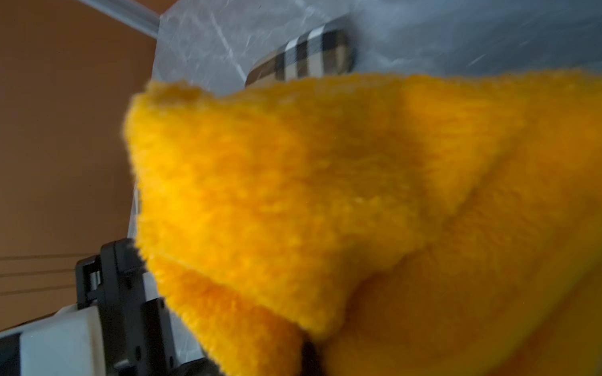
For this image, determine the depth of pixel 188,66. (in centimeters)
About 56.6 cm
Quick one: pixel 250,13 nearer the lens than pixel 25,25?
Yes
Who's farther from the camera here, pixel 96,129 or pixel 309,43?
Pixel 96,129
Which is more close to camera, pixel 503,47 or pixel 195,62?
Pixel 503,47
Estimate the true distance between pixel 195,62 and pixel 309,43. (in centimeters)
About 36.0 cm
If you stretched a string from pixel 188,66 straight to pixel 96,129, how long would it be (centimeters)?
About 32.1 cm
